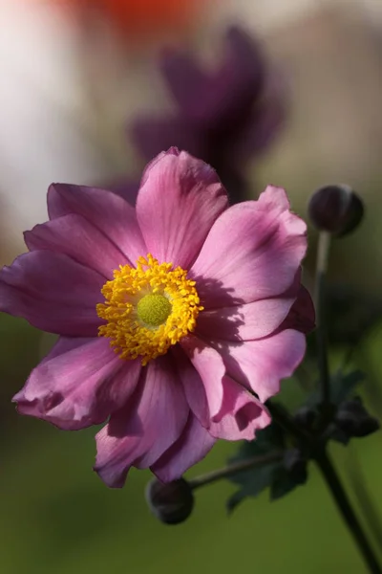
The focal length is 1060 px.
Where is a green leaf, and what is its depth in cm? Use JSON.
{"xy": [338, 387], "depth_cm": 23.2}
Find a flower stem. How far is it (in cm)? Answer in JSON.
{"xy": [320, 318], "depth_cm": 23.1}
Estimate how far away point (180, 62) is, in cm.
29.8
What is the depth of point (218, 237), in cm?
20.2
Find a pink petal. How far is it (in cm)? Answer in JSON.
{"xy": [143, 424], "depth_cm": 20.0}
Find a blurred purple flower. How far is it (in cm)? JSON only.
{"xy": [219, 110], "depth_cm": 30.0}
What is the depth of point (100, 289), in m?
0.211
